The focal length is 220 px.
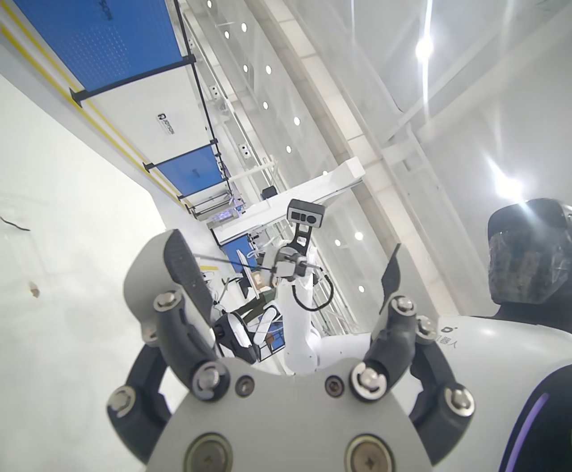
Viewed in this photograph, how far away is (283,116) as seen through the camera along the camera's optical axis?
545.0cm

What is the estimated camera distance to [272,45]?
4.64 metres

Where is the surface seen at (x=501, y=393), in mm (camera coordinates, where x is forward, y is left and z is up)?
(225, -248, -187)

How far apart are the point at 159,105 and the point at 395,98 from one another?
11.143ft

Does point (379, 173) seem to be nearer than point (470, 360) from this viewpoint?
No

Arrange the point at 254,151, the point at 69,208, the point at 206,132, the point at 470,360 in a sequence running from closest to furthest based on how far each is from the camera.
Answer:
the point at 470,360
the point at 69,208
the point at 206,132
the point at 254,151

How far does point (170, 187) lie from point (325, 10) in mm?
4201

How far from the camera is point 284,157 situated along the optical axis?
6.06 m

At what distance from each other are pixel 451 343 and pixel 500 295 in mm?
186

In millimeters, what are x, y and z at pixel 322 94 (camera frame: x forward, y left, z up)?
(4145, -614, 2783)

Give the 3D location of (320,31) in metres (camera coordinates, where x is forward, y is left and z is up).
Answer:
(3.884, -0.538, 3.923)

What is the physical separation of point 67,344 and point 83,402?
65mm

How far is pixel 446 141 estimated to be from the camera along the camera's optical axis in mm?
2943

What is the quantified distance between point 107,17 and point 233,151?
14.578 ft

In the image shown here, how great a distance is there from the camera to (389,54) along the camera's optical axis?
310.8cm

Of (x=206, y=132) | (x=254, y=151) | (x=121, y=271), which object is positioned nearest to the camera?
(x=121, y=271)

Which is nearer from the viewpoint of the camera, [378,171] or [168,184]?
[168,184]

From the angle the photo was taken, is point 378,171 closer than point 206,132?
No

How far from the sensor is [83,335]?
0.25m

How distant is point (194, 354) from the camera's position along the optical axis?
6.6 centimetres

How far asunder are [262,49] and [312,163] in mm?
2879

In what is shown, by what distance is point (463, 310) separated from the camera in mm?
3723

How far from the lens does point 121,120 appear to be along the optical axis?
2162 millimetres
